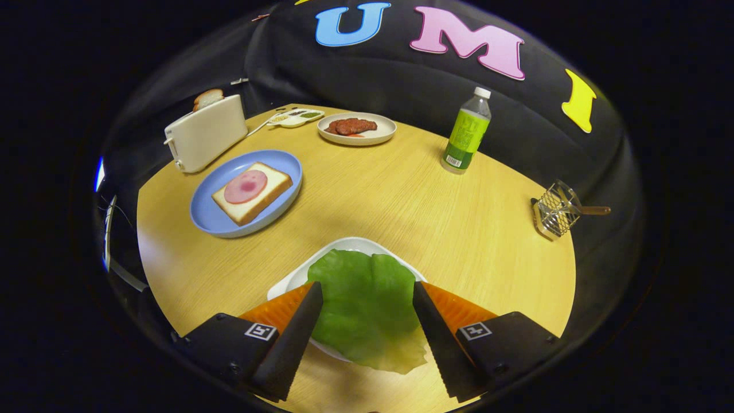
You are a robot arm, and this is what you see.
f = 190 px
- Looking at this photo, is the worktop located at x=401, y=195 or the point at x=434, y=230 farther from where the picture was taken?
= worktop located at x=401, y=195
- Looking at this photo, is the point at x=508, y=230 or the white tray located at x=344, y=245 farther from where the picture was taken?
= point at x=508, y=230
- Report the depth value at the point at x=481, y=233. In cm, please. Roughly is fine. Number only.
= 26
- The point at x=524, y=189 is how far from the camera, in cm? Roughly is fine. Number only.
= 36
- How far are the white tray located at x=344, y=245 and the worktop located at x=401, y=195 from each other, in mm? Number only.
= 141
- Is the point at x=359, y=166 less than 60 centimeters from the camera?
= yes
